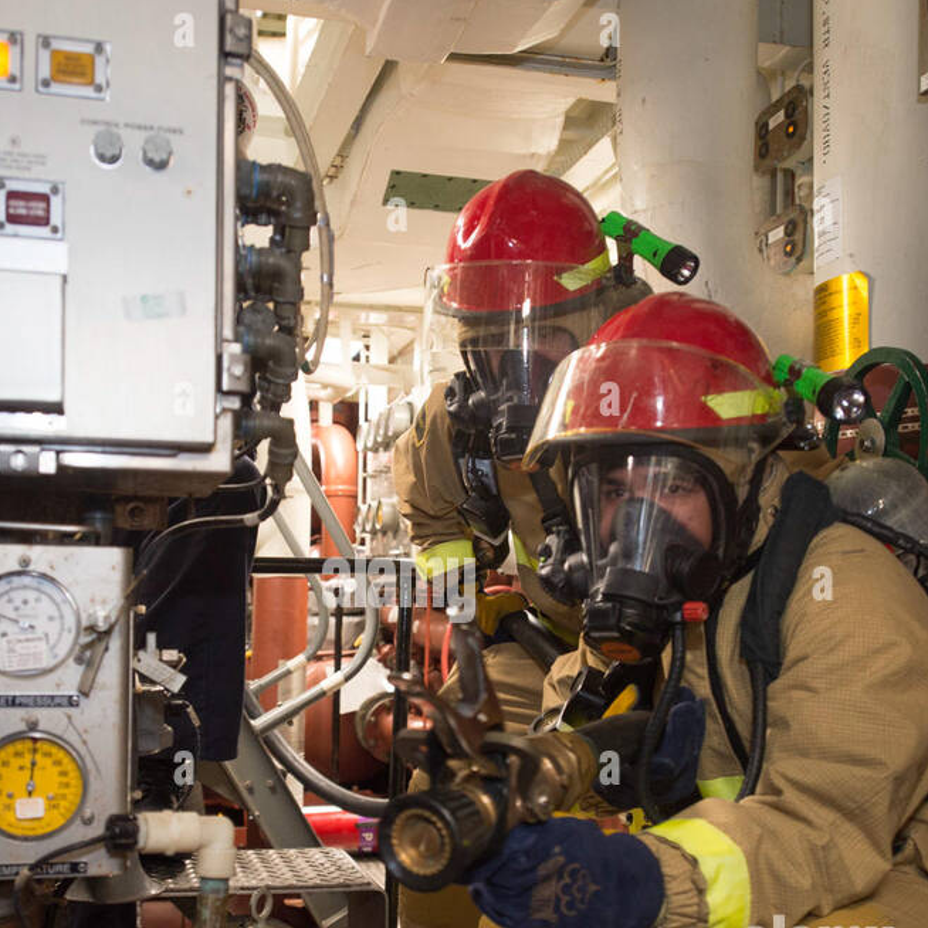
Question: Between the blue and yellow firefighting glove located at (569,886) and the red helmet with reflective stripe located at (667,386), which is at greater depth?
Answer: the red helmet with reflective stripe

Question: From the camera's point of view, which is nearer: the clear face shield of mask located at (646,542) or the spot at (48,735)?
Answer: the spot at (48,735)

Question: The blue and yellow firefighting glove located at (569,886) from the electrical cable located at (322,206), distance? Round it.
Answer: about 0.8 m

